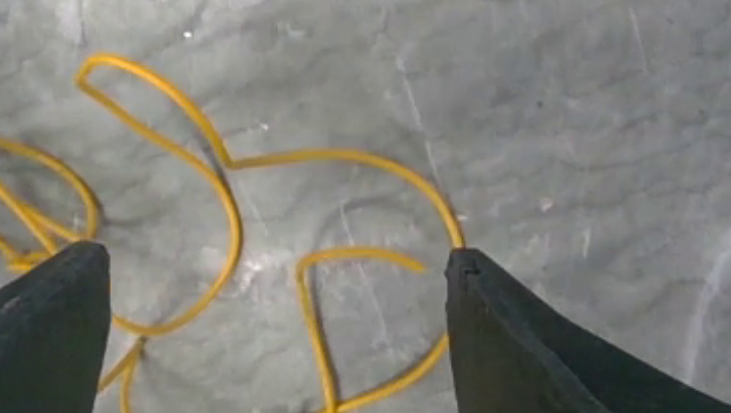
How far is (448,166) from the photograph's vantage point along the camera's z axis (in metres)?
0.189

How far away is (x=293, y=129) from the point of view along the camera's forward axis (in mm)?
192

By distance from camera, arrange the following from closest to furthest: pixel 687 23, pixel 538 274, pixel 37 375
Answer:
pixel 37 375, pixel 687 23, pixel 538 274

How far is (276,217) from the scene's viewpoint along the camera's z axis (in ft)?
0.654

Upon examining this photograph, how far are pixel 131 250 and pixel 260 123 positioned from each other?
46 millimetres

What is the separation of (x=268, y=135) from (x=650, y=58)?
8.0 centimetres

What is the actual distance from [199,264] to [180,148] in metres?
0.028

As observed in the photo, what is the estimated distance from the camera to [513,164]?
18.7cm

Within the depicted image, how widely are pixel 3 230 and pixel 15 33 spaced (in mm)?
49

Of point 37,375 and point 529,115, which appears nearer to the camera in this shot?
point 37,375

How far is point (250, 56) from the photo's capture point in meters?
0.189

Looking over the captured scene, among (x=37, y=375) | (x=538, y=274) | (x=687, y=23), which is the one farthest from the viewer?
(x=538, y=274)

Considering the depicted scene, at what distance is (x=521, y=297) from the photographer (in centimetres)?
11.9

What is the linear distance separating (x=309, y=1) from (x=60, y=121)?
0.066 meters

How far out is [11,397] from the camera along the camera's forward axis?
0.099 m

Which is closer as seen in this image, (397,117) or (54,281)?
(54,281)

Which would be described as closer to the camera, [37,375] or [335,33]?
[37,375]

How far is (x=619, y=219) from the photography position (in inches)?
7.35

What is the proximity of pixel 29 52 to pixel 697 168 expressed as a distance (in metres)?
0.147

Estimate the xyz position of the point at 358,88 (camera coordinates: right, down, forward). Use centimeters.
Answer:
(-0.2, -2.5, 18.7)

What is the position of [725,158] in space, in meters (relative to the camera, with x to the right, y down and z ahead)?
(0.071, -0.010, 0.179)

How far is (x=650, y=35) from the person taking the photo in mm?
174

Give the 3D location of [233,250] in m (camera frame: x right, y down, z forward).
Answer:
(-0.031, 0.010, 0.204)
